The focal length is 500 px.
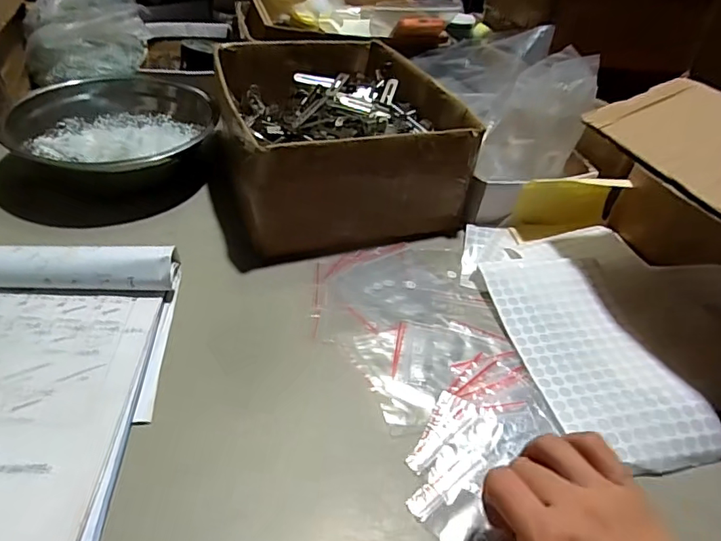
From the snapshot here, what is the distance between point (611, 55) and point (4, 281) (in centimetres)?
70.1

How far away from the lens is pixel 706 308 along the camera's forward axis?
1.677ft

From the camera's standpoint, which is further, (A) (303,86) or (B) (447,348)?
(A) (303,86)

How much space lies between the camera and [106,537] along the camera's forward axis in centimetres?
30.8

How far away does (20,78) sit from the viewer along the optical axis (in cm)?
70.5

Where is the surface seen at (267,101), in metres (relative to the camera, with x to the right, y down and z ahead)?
(-0.134, -0.242, 0.716)

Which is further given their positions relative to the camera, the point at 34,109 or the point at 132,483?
the point at 34,109

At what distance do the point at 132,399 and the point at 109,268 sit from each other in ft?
0.426

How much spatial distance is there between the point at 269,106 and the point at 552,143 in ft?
1.228

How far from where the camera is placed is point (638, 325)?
0.558 meters

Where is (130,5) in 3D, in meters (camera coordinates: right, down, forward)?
(-0.356, -0.411, 0.759)

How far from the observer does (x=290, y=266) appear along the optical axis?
525 mm

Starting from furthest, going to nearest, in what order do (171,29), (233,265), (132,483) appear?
(171,29) → (233,265) → (132,483)

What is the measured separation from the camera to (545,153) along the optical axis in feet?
1.880

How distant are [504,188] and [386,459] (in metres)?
0.335

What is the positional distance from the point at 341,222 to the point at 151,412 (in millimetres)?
265

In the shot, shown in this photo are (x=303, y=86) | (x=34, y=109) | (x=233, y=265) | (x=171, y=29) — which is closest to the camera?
(x=233, y=265)

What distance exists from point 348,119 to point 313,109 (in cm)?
7.3

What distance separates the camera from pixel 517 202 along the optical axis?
584mm

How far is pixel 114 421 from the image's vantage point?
1.173 feet

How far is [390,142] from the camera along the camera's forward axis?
1.658 feet

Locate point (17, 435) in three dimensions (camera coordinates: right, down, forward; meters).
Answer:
(-0.244, 0.117, 0.342)

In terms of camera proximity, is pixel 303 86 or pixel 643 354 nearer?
pixel 643 354
